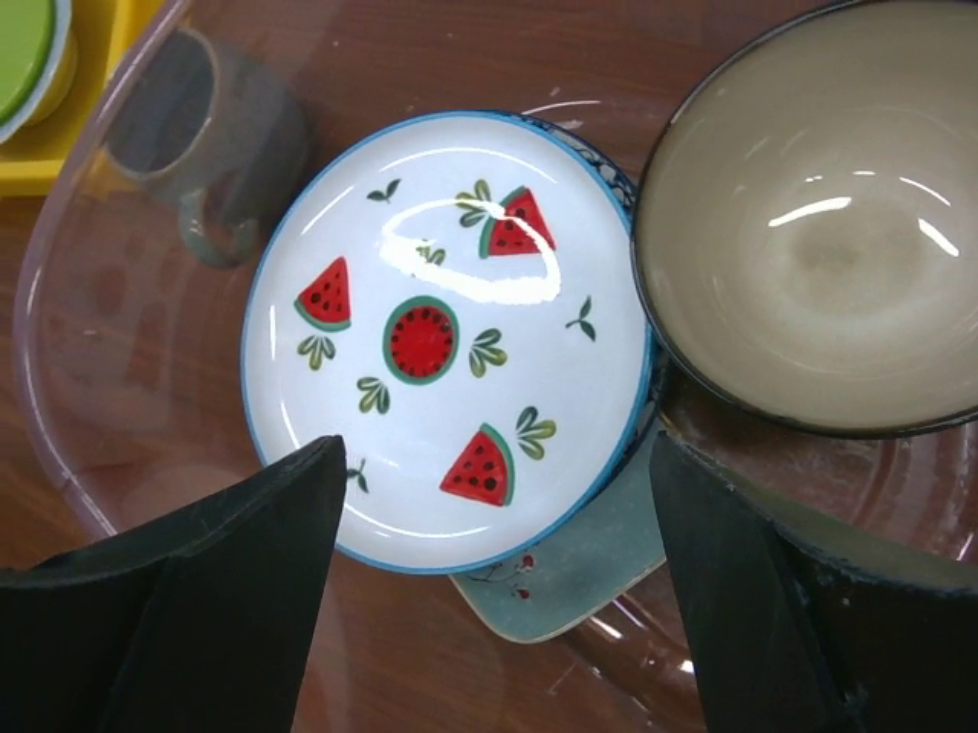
1. Relative to the mug located at (208, 133), is the camera's pointing error a leftward one?
No.
2. Poking the mug located at (208, 133) so it moves toward the image's vertical centre line: right or left side?
Left.
